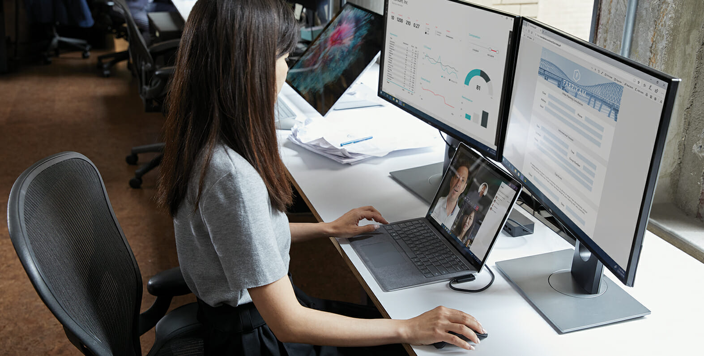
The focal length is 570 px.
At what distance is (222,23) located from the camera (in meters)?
0.90

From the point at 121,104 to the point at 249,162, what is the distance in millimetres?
3687

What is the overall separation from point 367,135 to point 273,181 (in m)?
0.81

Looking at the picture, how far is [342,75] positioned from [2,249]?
5.62 feet

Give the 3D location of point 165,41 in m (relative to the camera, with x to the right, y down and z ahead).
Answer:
(-1.03, -0.76, 3.14)

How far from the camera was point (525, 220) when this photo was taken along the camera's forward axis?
129 cm

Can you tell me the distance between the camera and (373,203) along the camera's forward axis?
54.9 inches

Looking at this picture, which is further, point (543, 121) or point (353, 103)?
point (353, 103)

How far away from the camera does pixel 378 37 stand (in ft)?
5.57

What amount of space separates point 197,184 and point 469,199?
551mm

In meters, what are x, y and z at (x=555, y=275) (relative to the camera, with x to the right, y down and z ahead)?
(0.39, 0.19, 1.09)

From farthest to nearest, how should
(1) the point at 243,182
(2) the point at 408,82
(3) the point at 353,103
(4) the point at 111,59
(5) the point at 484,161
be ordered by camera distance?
(4) the point at 111,59
(3) the point at 353,103
(2) the point at 408,82
(5) the point at 484,161
(1) the point at 243,182

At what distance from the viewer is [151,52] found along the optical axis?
305cm

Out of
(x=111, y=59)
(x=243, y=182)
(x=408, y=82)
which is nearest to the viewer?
(x=243, y=182)

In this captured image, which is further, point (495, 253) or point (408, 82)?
point (408, 82)

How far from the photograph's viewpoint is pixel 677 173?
1.45 m

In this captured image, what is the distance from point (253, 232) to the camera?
901 millimetres

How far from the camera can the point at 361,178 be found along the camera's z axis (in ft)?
5.03

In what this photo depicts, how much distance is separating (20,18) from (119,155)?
110 inches

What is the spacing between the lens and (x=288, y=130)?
6.19 feet

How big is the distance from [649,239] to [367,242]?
62cm

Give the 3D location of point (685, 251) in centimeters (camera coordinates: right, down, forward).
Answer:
(79, 17, 134)
